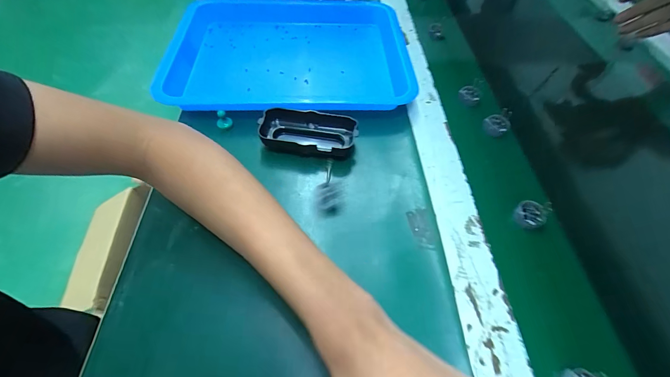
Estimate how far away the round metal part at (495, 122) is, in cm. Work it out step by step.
Edge pixels: (502, 108), (502, 135)
Physical size ≈ 3.5 cm
Apparent size = 135 − 108 = 27 px
Focal length ≈ 310 px
Distance from the camera = focal length × physical size ÷ apparent size = 310 × 3.5 ÷ 27 = 40.2 cm
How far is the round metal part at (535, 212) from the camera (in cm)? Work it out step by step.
Edge pixels: (513, 211), (552, 211)
Physical size ≈ 4.1 cm
Apparent size = 552 − 513 = 39 px
Distance from the camera = focal length × physical size ÷ apparent size = 310 × 4.1 ÷ 39 = 32.6 cm
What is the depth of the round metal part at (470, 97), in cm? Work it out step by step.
Edge pixels: (458, 95), (479, 95)
Physical size ≈ 3.0 cm
Apparent size = 479 − 458 = 21 px
Distance from the camera = focal length × physical size ÷ apparent size = 310 × 3.0 ÷ 21 = 44.3 cm
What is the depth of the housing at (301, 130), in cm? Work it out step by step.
Edge pixels: (258, 126), (354, 138)
Physical size ≈ 11.3 cm
Apparent size = √((354 − 258)² + (138 − 126)²) = 97 px
Distance from the camera = focal length × physical size ÷ apparent size = 310 × 11.3 ÷ 97 = 36.1 cm
